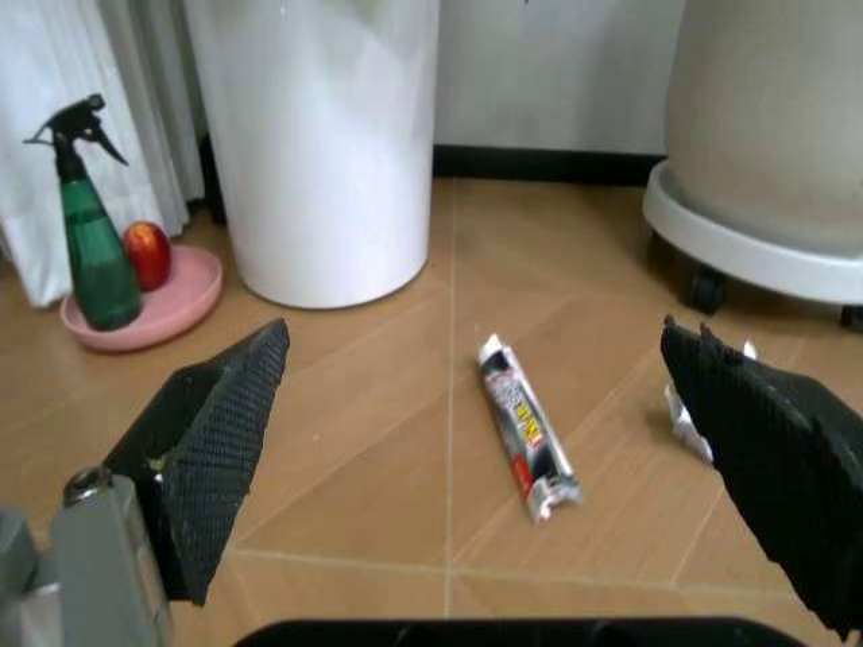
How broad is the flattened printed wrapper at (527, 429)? 5.5 centimeters
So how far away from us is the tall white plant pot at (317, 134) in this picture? 55.8 centimeters
